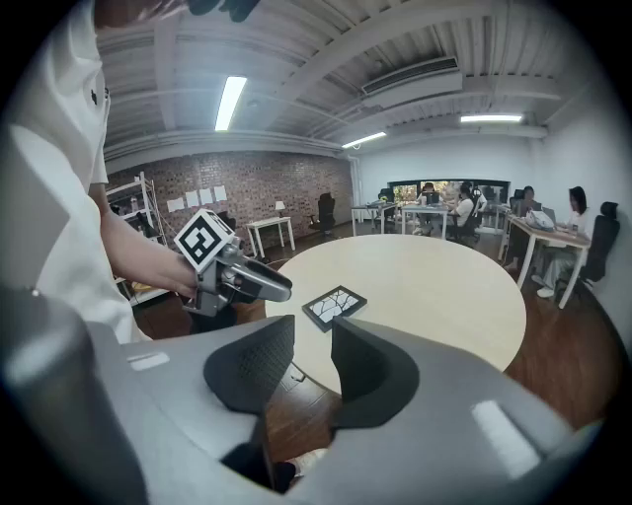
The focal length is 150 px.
How far into the scene is the spot at pixel (286, 127), counting from the camera (feet)?
Answer:
It's about 7.6ft away.
Compute the depth of the spot at pixel (392, 140) in camera coordinates. Give it in feet.
Answer:
The spot at pixel (392, 140) sits about 9.1ft away.
distance from camera to the spot at pixel (381, 195) (feet)?
Answer:
Roughly 11.6ft.
